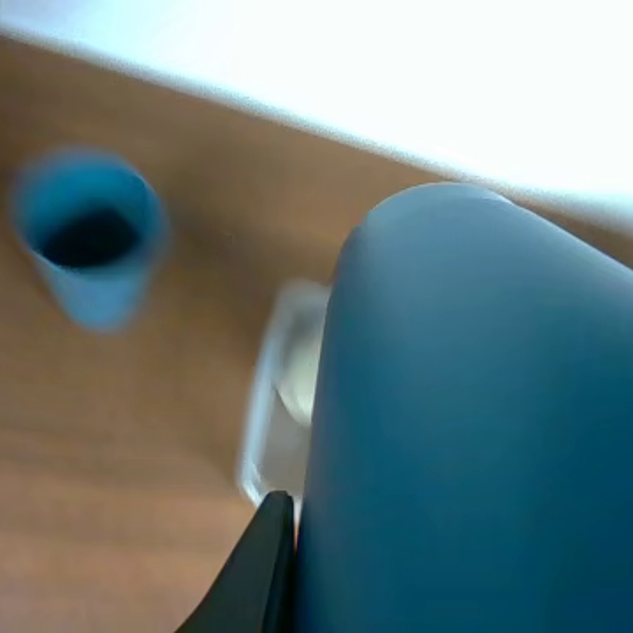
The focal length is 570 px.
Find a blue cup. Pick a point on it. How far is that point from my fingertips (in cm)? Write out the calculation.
Where the fingertips would meet: pixel (306, 519), depth ≈ 9.5 cm
Blue cup: pixel (90, 218), depth ≈ 46.5 cm
Ahead = object depth - fingertip depth = 46.5 - 9.5 = 37.0 cm
Right of the fingertips ≈ -18.0 cm
Down from the fingertips ≈ -11.4 cm
Total distance = sqrt(ahead^2 + right^2 + down^2) = sqrt(37.0^2 + (-18.0)^2 + (-11.4)^2) = 42.7 cm
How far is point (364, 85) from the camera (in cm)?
61.7
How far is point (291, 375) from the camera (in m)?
0.519
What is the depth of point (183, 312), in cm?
55.4
